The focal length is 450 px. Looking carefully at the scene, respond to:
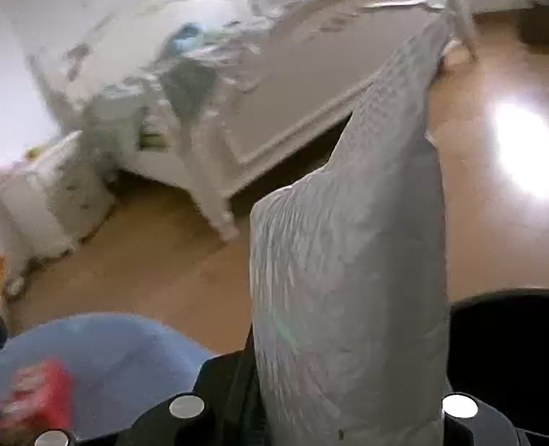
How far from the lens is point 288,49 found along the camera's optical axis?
70.16 inches

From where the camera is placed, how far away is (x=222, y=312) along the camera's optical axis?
1427 millimetres

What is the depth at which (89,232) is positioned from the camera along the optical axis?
273.4 centimetres

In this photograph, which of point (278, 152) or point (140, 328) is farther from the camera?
point (278, 152)

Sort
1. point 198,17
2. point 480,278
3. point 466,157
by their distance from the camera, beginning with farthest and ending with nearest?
point 198,17, point 466,157, point 480,278

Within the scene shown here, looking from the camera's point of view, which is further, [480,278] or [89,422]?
[480,278]

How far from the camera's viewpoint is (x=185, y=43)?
3.290 meters

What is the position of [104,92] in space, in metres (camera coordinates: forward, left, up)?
(3.164, 1.327, 0.991)

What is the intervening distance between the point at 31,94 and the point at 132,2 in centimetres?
111.7

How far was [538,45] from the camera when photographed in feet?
7.153

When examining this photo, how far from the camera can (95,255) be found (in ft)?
7.851

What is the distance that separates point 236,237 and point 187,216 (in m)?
0.531

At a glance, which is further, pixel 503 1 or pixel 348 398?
pixel 503 1

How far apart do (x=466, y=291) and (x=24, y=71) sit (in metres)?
3.361

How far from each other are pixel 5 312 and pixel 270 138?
1.834m

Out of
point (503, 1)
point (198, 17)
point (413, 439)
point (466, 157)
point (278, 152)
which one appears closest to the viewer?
point (413, 439)

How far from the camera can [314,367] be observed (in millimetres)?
74

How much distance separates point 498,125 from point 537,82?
0.460 metres

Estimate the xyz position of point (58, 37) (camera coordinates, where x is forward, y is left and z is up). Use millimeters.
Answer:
(3056, 1765, 1452)

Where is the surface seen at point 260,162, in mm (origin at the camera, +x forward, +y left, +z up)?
(1820, 60, 246)

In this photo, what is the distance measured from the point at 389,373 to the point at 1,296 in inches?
111.32

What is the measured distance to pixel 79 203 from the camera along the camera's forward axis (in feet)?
8.890

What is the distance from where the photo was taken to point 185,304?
1561mm
